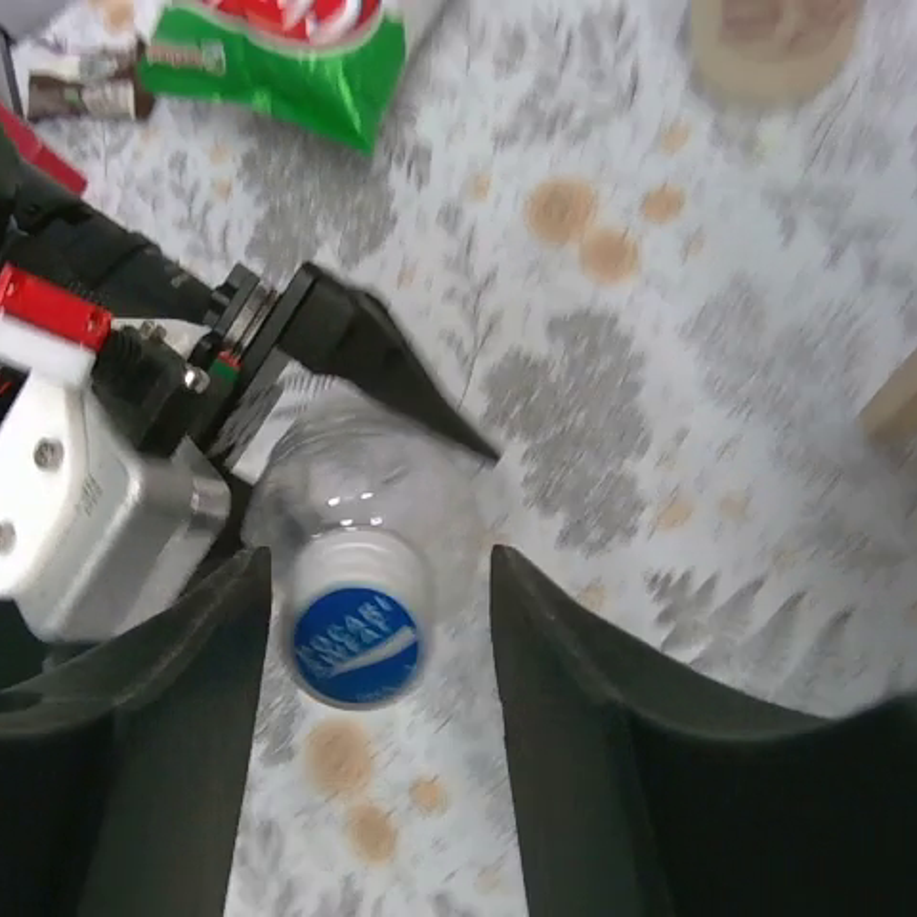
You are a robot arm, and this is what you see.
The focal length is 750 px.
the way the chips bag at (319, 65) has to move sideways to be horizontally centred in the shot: right.
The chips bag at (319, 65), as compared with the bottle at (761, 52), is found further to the left in the image.
